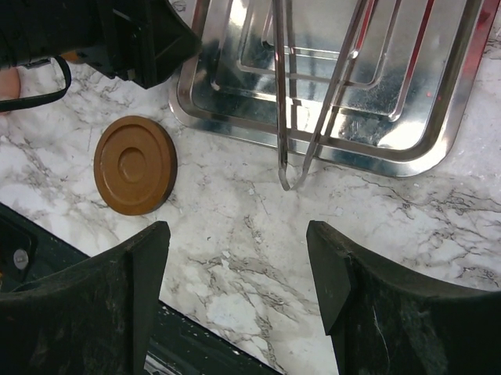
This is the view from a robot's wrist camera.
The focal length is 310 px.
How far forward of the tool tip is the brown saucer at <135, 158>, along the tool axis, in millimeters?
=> 163mm
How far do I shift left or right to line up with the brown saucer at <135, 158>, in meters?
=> left: 0.119m
